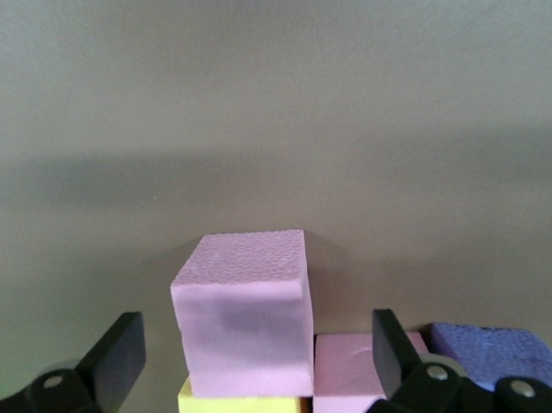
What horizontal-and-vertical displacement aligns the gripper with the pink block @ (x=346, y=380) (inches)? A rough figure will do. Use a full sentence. Relative to where the gripper currently aims, the pink block @ (x=346, y=380) lies 2 inches to the right and 2 inches down.
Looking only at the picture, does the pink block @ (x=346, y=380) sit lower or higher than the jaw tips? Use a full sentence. The pink block @ (x=346, y=380) is lower in the picture.
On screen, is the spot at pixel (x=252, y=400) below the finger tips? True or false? True.
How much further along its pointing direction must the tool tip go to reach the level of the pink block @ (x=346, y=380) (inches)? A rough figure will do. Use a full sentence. Along the gripper's pointing direction, the pink block @ (x=346, y=380) lies ahead of the fingertips by 1 inch.
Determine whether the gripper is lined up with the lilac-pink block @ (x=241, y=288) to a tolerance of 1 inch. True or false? True
